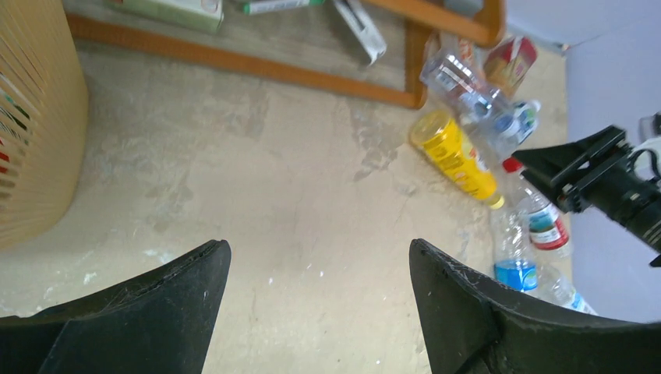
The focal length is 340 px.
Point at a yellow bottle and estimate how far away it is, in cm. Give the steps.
Pixel: (439, 139)
Opposite edges: (447, 175), (475, 148)
Apparent size = sqrt((475 - 447)^2 + (175 - 148)^2) = 39 px
True size ≈ 5.9 cm
Depth = focal length * true size / apparent size = 340 * 5.9 / 39 = 51.4 cm
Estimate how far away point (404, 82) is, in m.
0.545
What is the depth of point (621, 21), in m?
0.706
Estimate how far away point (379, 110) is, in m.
0.522
